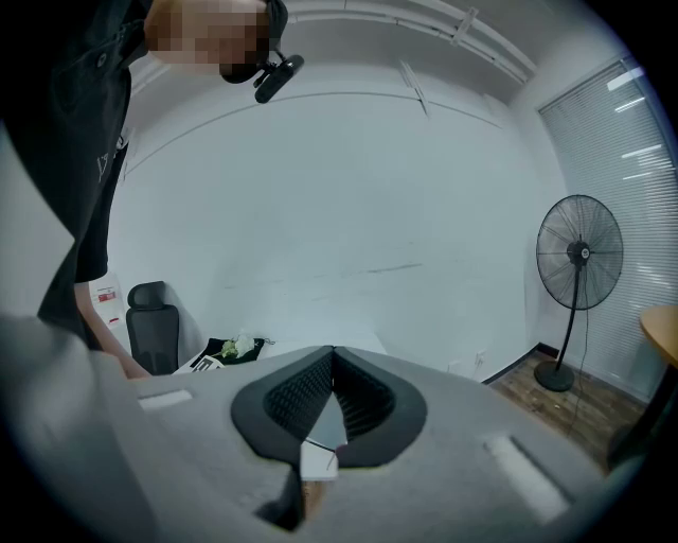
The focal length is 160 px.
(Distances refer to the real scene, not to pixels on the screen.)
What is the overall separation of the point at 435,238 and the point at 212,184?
1.265m

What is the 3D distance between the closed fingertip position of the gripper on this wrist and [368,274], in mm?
669

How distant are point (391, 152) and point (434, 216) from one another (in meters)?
0.418

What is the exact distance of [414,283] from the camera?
2.500 ft

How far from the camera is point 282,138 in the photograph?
710mm

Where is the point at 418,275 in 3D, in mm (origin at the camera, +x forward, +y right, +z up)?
(760, 426, -33)

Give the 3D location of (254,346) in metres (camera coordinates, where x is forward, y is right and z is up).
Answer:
(0.674, -0.383, -0.370)

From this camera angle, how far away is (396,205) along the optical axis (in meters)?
0.740

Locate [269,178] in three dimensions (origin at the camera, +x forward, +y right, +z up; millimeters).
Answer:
(722, -334, 459)

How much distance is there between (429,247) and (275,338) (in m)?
0.924

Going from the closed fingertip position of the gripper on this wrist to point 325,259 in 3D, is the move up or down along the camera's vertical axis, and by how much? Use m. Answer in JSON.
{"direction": "up", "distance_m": 0.097}

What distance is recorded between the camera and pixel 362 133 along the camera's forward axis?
0.716 meters

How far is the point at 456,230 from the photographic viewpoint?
75.2cm

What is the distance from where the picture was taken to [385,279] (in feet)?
2.485

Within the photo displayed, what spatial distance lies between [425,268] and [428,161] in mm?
608

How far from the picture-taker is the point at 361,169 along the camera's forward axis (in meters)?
0.728

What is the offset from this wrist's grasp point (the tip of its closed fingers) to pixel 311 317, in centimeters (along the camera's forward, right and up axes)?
(65.4, -10.7, -18.6)

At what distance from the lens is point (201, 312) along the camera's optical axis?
2.464 ft

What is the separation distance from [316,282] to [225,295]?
50.0 centimetres

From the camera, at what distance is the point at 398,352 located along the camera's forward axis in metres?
0.782

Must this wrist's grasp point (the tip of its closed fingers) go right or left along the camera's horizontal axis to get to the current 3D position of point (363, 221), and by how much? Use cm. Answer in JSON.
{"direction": "right", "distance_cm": 14.4}

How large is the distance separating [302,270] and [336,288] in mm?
182
